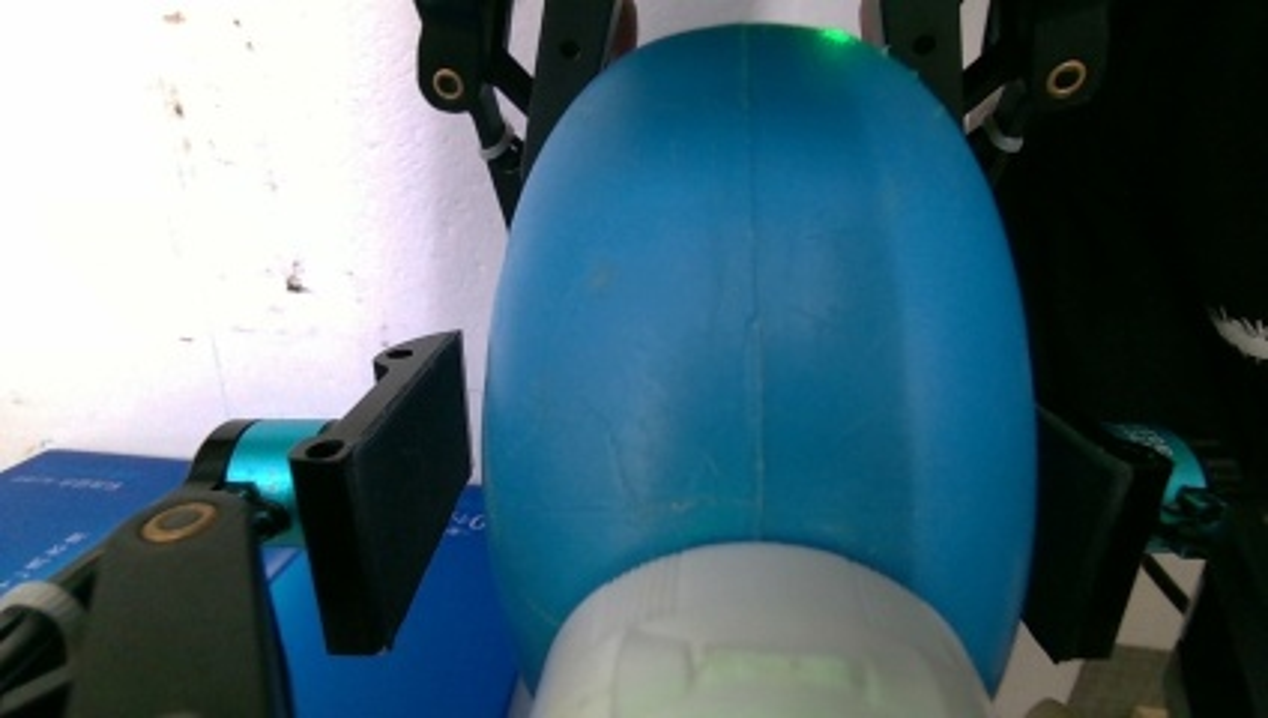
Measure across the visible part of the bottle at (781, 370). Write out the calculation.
Actual size ≈ 5.2 cm
Edges: (488, 370), (1030, 370)
Apparent size = 1030 - 488 = 542 px
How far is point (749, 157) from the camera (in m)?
0.059
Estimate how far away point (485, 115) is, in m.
0.115
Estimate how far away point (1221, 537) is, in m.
0.072
